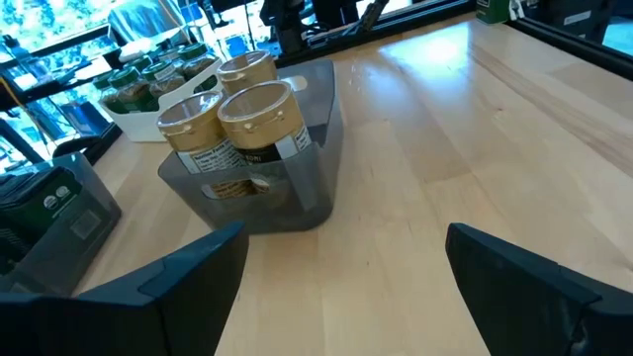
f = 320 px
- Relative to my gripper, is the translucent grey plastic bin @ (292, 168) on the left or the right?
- My answer: left.
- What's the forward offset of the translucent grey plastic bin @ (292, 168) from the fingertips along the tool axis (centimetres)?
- Approximately 13 cm.
